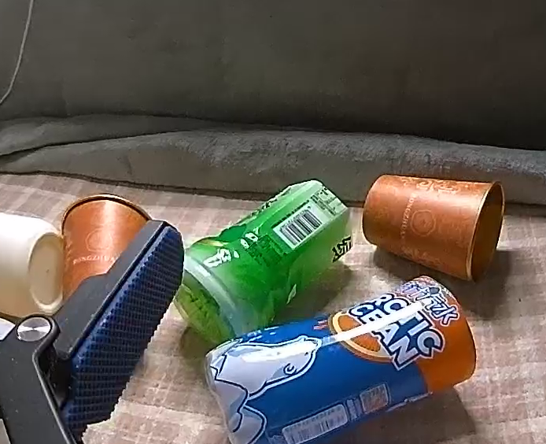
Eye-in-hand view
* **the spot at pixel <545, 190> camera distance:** 13.5 inches
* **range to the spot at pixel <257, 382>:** 8.2 inches
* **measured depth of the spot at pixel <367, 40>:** 14.2 inches
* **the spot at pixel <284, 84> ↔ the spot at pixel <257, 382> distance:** 10.6 inches
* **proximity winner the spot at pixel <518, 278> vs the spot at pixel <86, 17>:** the spot at pixel <518, 278>
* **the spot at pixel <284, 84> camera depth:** 15.8 inches
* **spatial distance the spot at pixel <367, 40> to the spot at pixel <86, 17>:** 10.4 inches
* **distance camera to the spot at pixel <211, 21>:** 15.0 inches
